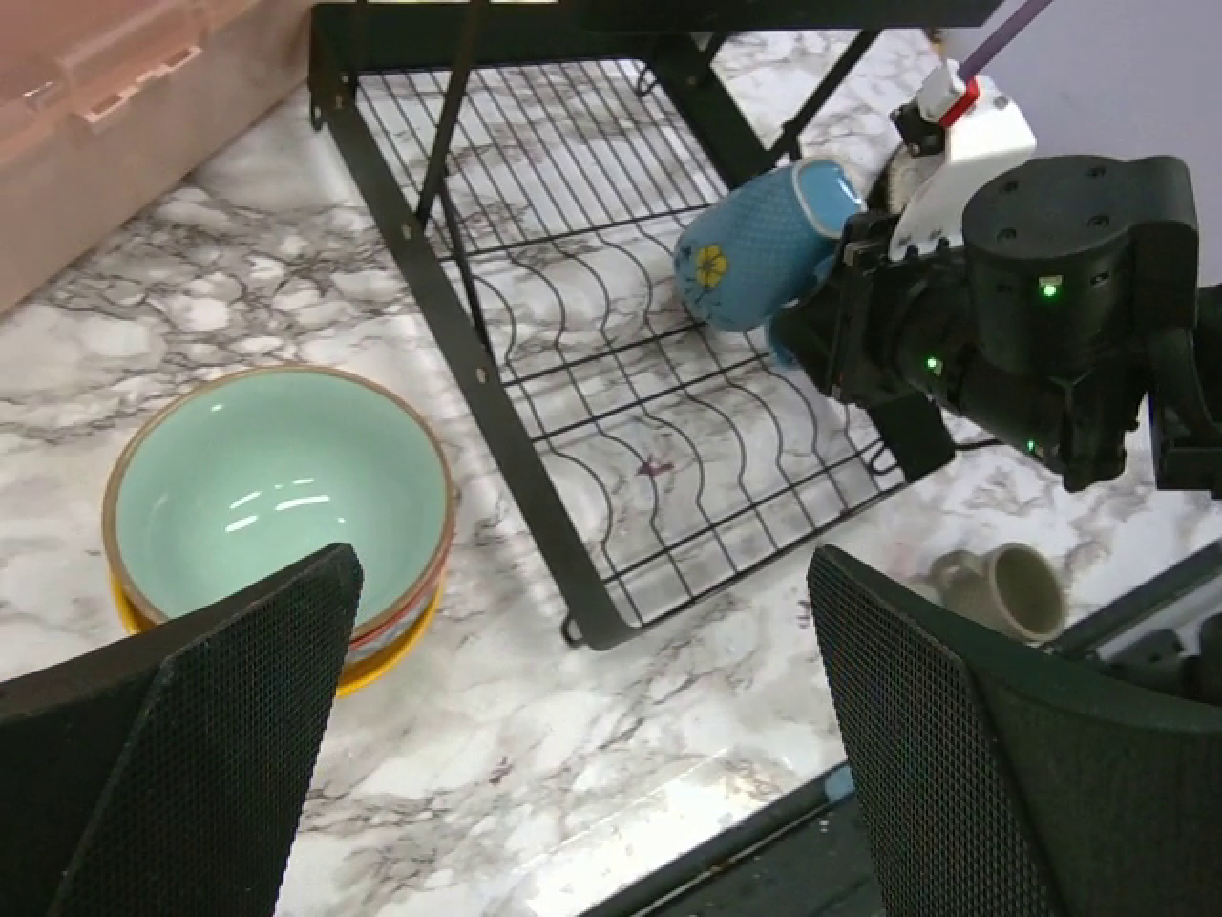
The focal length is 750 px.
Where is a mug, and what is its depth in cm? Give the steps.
Position in the image: (1007, 591)
Edge pixels: (941, 558), (1065, 612)
Apparent span = √((1065 − 941)² + (612 − 558)²) = 135 px
Actual span ≈ 9.0 cm
Distance from the camera = focal length × actual span / apparent span = 750 × 9.0 / 135 = 50.0 cm
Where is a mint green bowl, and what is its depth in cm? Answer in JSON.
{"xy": [270, 467], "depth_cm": 29.8}
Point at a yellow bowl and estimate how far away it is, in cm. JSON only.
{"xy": [363, 673], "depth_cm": 29.3}
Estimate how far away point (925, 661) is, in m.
0.095
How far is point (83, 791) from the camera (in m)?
0.073
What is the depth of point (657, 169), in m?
0.591
